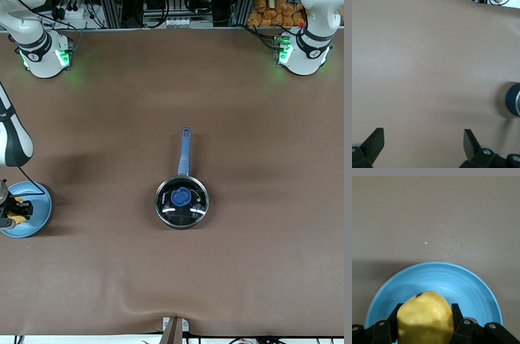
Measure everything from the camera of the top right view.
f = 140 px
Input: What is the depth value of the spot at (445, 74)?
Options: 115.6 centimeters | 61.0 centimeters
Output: 61.0 centimeters
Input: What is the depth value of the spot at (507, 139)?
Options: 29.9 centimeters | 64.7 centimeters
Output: 64.7 centimeters
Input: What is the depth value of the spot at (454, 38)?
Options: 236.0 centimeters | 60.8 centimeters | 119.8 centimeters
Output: 60.8 centimeters
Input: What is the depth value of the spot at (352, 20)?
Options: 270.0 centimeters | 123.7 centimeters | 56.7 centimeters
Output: 56.7 centimeters
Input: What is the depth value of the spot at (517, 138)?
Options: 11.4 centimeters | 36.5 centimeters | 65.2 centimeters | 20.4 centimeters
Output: 65.2 centimeters
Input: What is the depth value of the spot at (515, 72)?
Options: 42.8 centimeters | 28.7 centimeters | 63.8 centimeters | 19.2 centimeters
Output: 63.8 centimeters
